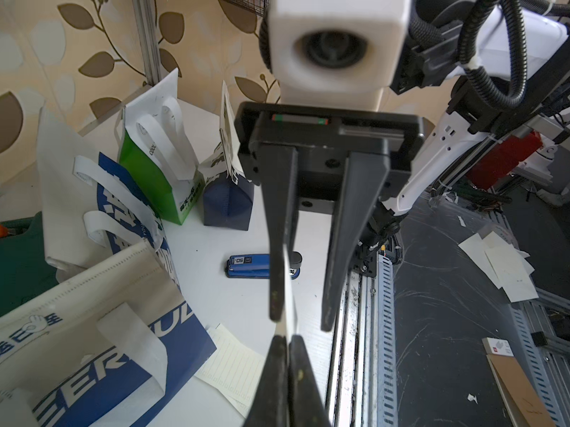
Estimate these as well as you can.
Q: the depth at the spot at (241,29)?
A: 657 mm
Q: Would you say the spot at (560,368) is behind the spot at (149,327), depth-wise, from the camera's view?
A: yep
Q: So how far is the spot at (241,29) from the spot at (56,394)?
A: 778 mm
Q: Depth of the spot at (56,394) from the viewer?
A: 262 mm
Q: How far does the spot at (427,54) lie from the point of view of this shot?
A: 184 mm
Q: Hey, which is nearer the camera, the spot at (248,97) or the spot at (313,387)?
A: the spot at (313,387)
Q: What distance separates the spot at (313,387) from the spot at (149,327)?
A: 292 mm
